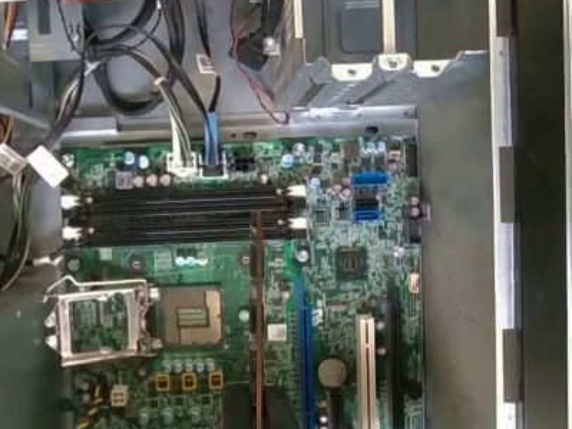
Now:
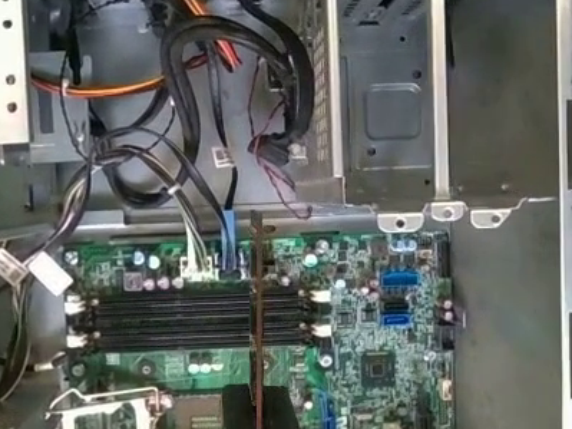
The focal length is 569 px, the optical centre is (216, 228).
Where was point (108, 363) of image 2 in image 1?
[101, 259]
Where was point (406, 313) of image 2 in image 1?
[376, 210]
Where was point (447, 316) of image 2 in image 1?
[414, 212]
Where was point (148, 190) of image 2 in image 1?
[138, 99]
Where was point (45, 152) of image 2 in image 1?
[43, 52]
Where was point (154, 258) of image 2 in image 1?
[143, 159]
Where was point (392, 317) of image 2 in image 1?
[363, 214]
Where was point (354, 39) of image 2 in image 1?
out of view
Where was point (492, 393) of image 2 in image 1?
[452, 273]
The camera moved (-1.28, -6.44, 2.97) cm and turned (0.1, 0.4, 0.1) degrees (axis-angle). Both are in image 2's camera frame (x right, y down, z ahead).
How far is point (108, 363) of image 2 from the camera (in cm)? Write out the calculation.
Same point in image 1: (101, 259)
Lens distortion: small
With the camera's turn undone = (101, 259) rotated by (-0.1, -0.4, -0.1) degrees = (97, 260)
Parallax in y = 260 − 363 = -103 px
Pixels from centre = 260 − 228 = 32 px
Depth = (focal length × move down − pixels from centre × move ahead) / parallax = (569 × (-6.44) − 32 × 2.97) / (-103) = (-3664.36 − 95.04) / (-103) = -3759.4 / (-103) = 36.5 cm
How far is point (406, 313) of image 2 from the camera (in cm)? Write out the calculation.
Same point in image 1: (376, 210)
Lens distortion: small
With the camera's turn undone = (376, 210) rotated by (-0.1, -0.4, -0.1) degrees = (372, 211)
Parallax in y = 211 − 313 = -102 px
Pixels from centre = 211 − 228 = -17 px
Depth = (focal length × move down − pixels from centre × move ahead) / parallax = (569 × (-6.44) − (-17) × 2.97) / (-102) = (-3664.36 − (-50.49)) / (-102) = -3613.87 / (-102) = 35.4 cm
